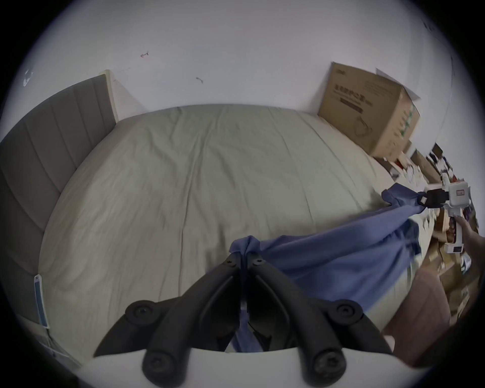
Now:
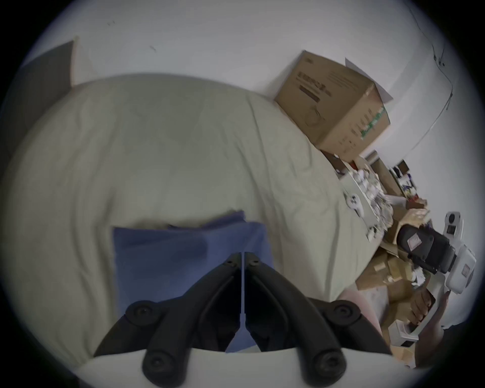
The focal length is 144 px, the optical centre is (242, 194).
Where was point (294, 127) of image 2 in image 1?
[348, 141]
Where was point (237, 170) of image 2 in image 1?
[342, 193]
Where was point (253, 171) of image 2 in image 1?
[350, 191]
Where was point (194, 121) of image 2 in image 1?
[290, 153]
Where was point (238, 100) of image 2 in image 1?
[300, 124]
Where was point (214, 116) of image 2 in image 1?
[299, 145]
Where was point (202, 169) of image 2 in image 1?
[324, 196]
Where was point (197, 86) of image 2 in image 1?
[260, 115]
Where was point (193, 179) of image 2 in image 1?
[323, 206]
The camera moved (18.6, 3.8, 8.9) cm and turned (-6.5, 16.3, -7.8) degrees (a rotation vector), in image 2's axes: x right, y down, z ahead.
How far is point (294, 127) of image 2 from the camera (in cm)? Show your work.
In image 1: (348, 141)
Lens distortion: too large to triangulate
Depth by eye ≈ 70.2 cm
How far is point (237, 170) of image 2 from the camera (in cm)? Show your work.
In image 1: (342, 193)
Lens distortion: too large to triangulate
Depth by eye ≈ 31.6 cm
